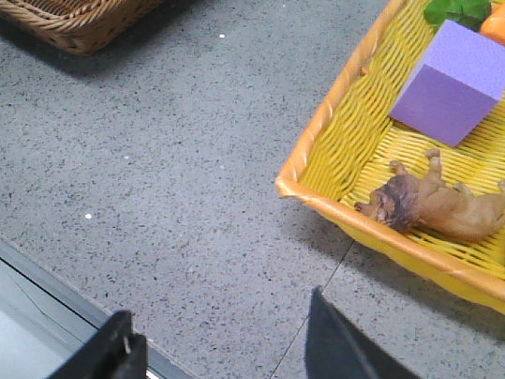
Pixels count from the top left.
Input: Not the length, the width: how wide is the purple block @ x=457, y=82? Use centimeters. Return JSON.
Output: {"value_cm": 6.1}
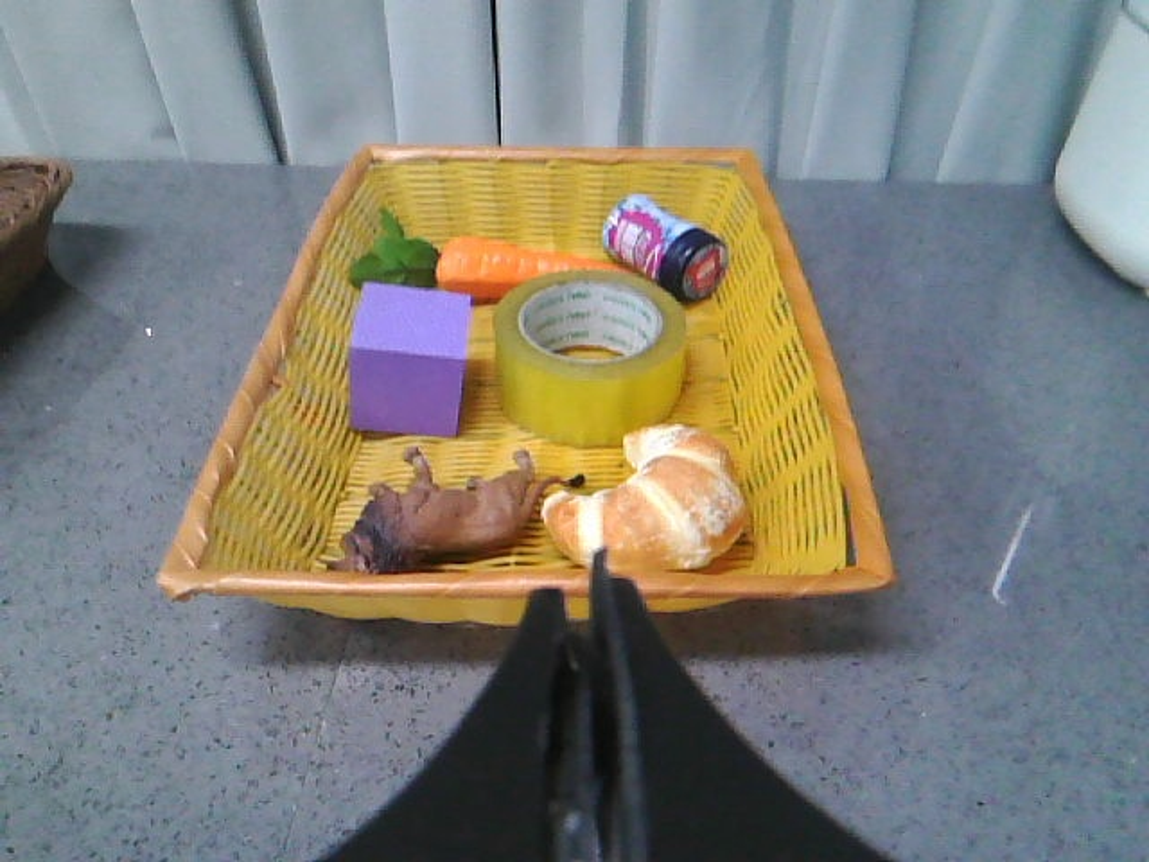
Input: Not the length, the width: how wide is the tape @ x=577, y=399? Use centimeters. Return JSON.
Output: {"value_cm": 10.2}
